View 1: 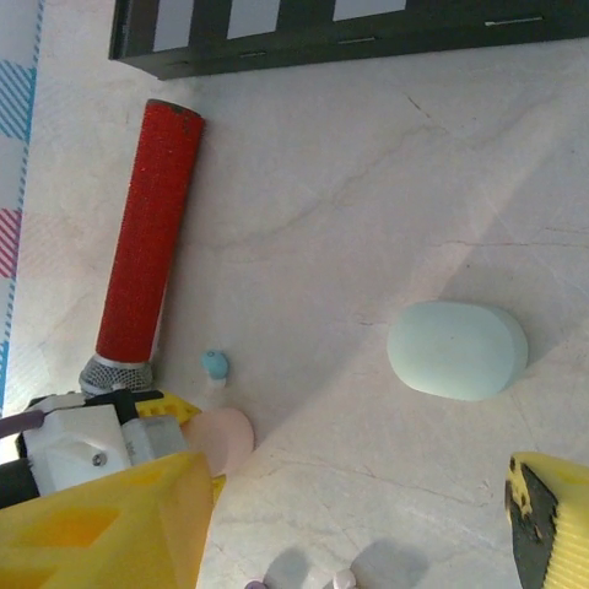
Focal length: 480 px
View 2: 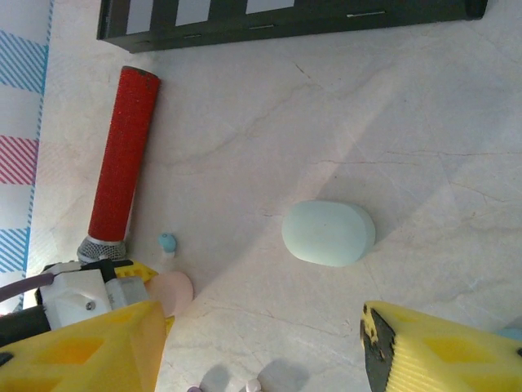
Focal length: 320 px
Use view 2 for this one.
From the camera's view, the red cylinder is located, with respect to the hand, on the left.
